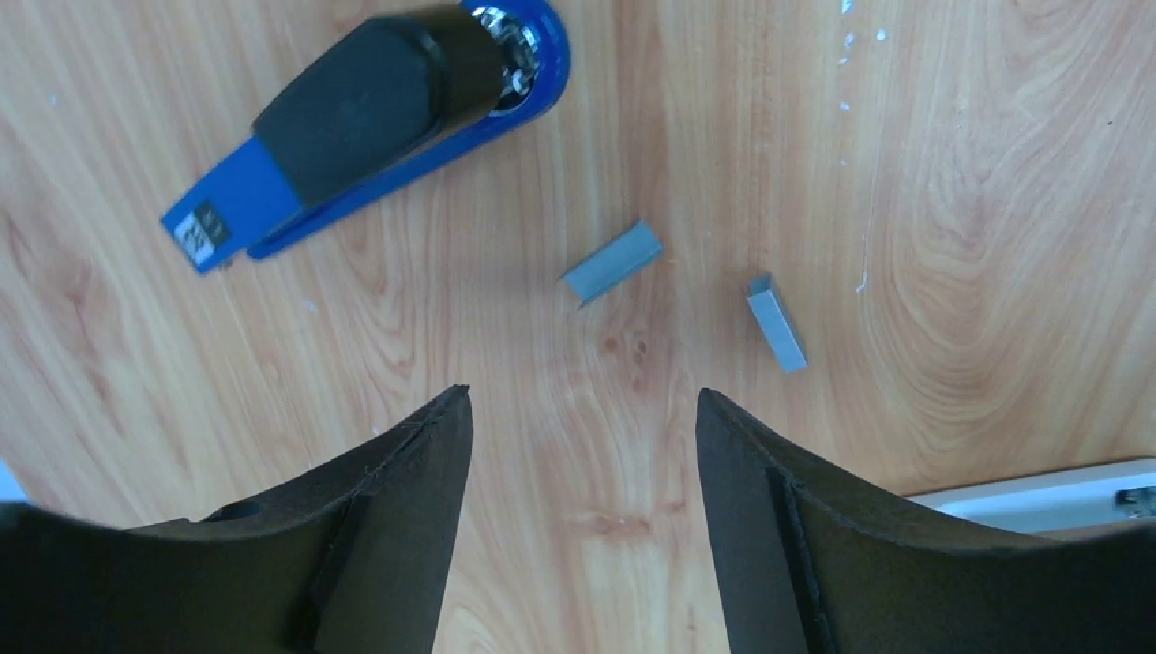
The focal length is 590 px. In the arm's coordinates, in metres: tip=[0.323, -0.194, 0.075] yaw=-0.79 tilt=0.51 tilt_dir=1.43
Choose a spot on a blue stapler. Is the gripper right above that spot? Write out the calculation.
Blue stapler: pixel (439, 75)
Spot straight below the gripper: (642, 301)
Error right in the image ≈ -0.034 m
Error up in the image ≈ 0.074 m
Image right, in the arm's axes = (cos(yaw), sin(yaw)) = (cos(-0.79), sin(-0.79)) = (0.704, -0.710)
Image up, in the arm's axes = (-sin(yaw), cos(yaw)) = (0.710, 0.704)
Move = error right × image right + error up × image up = -0.034 × (0.704, -0.710) + 0.074 × (0.710, 0.704) = (0.029, 0.076) m
Target = tip + move = (0.323, -0.194) + (0.029, 0.076) = (0.352, -0.118) m
Distance to move = √(0.029² + 0.076²) = 0.081 m
Lined up (within 0.02 m)? 0.081 ≥ 0.02, so no
